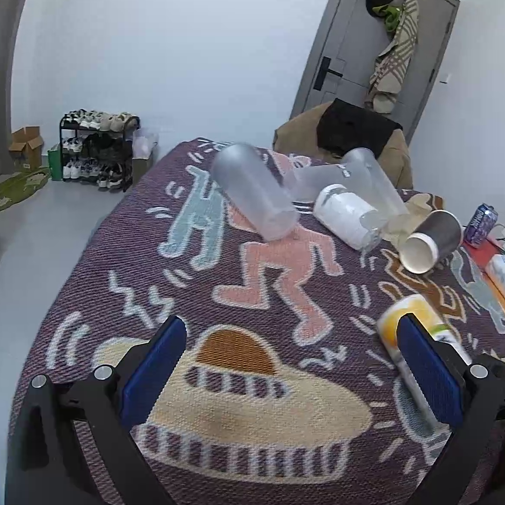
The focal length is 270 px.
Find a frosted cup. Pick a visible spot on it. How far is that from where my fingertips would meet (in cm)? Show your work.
Where the fingertips would meet: at (290, 312), depth ≈ 13.1 cm
Frosted cup: at (241, 173), depth ≈ 36.6 cm
Forward = object depth − fingertip depth = 36.6 − 13.1 = 23.5 cm
Right of the fingertips ≈ -7.0 cm
Down from the fingertips ≈ -13.4 cm
Total distance = √(forward² + right² + down²) = √(23.5² + (-7.0)² + (-13.4)²) = 27.9 cm
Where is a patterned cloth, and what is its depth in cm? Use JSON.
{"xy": [284, 416], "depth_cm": 17.7}
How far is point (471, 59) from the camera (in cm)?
106.7
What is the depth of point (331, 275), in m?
0.340
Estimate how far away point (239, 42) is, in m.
1.310
